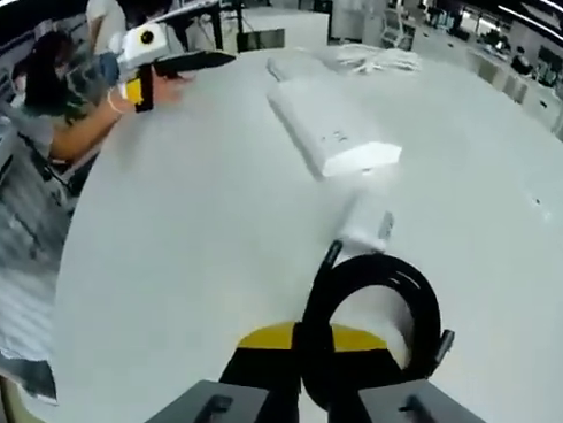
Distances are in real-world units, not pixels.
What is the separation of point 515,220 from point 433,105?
27.9 cm

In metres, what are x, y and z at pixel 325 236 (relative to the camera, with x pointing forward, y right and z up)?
(0.193, 0.035, -0.020)

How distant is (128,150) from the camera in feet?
0.992

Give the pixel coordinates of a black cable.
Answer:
(373, 290)

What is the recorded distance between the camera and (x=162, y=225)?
209 millimetres

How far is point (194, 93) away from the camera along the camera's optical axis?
410mm

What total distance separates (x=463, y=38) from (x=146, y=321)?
430.8 centimetres

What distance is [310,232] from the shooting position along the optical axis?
7.73 inches

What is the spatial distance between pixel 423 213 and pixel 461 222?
0.145 ft

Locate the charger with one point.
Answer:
(365, 221)

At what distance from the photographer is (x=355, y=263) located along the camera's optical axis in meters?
0.146

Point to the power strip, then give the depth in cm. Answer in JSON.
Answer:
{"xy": [331, 129], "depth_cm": 24.4}

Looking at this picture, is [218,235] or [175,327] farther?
[218,235]

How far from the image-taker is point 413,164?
247 millimetres

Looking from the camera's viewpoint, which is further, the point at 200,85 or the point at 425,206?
the point at 200,85

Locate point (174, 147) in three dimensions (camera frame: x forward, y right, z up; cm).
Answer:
(29.1, -14.2, 8.3)

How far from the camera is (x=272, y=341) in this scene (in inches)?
3.56

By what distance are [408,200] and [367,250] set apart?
8.2 cm

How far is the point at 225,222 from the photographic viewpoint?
0.680 feet

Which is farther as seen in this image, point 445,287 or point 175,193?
point 175,193
